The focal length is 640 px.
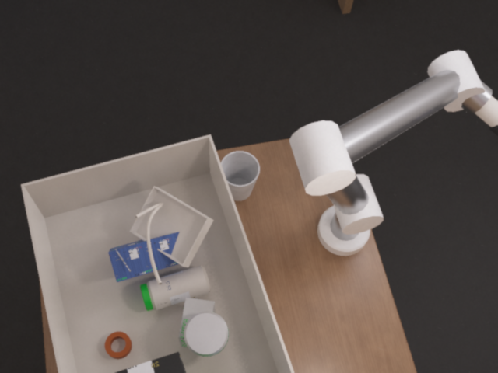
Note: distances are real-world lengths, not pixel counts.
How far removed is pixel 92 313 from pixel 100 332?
4.6cm

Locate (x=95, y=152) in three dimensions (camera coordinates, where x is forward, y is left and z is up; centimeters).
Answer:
(234.0, 56.5, 12.5)

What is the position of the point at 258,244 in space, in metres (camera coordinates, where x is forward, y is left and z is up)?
(1.432, -0.022, -0.131)

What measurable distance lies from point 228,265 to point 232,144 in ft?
3.382

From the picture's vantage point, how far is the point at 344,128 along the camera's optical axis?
109.4 cm

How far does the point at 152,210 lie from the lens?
53.29 inches

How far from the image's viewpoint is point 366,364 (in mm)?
1326

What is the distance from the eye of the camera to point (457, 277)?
7.176 ft

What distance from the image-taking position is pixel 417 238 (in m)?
2.244

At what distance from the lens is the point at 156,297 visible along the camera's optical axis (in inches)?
51.44

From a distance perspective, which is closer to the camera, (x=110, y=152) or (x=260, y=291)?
(x=260, y=291)

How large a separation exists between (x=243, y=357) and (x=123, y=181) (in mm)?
461

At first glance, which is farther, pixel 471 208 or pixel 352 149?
pixel 471 208

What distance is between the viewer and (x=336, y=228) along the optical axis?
1.378 m

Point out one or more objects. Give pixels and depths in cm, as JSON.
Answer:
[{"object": "can", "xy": [206, 333], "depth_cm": 121.4}]

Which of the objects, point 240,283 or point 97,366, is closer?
point 97,366

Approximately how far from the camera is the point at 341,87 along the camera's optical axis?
251.2cm

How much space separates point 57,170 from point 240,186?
1.146 meters
